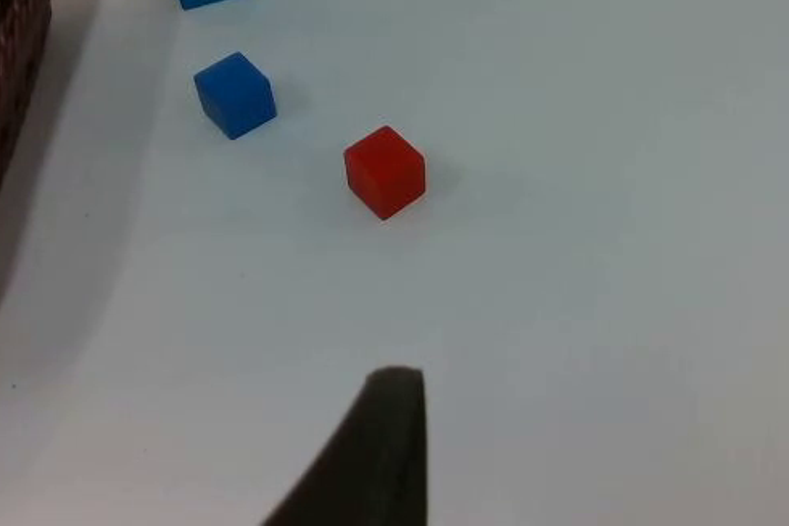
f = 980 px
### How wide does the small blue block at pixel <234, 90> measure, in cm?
About 4.0 cm.

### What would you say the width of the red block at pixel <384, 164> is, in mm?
About 40 mm.

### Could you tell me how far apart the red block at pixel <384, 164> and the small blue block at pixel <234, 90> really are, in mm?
About 97 mm.

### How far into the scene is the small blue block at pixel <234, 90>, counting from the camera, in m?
About 0.511 m.

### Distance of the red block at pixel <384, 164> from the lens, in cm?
About 47.5 cm.

